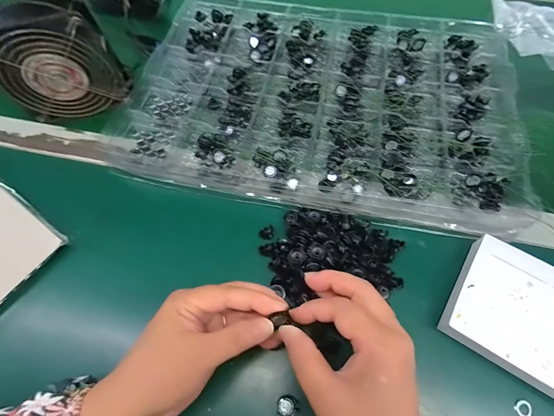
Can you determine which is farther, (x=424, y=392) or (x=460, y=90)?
(x=460, y=90)

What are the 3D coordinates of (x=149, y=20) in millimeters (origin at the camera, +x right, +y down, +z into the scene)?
(-204, -301, 537)

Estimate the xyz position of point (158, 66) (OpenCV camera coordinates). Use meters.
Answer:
(-0.152, -0.182, 0.427)

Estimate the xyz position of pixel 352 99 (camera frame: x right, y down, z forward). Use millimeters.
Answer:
(91, -129, 379)

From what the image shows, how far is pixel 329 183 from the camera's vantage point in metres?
0.326

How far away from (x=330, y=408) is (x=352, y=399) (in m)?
0.015

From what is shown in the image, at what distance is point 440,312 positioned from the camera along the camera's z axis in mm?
280

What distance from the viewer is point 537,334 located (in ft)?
0.864

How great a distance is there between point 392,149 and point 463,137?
85 mm

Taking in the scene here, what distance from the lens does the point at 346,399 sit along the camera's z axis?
6.93 inches

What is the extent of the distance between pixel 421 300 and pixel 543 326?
0.106m

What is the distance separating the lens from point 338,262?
0.968ft

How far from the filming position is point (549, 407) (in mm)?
238

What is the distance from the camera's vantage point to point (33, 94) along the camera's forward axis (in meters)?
0.392

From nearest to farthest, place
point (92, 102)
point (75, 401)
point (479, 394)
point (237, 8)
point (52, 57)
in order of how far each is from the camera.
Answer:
1. point (75, 401)
2. point (479, 394)
3. point (52, 57)
4. point (92, 102)
5. point (237, 8)

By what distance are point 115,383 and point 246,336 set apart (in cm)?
8.5

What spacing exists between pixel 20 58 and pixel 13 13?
1.62 inches

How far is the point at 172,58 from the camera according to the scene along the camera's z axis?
0.440 m

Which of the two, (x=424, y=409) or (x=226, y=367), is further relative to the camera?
(x=226, y=367)

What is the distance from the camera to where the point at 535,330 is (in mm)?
264

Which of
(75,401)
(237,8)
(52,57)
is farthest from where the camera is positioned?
(237,8)

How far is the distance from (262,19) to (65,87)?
26.7cm

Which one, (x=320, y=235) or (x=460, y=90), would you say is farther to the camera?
(x=460, y=90)
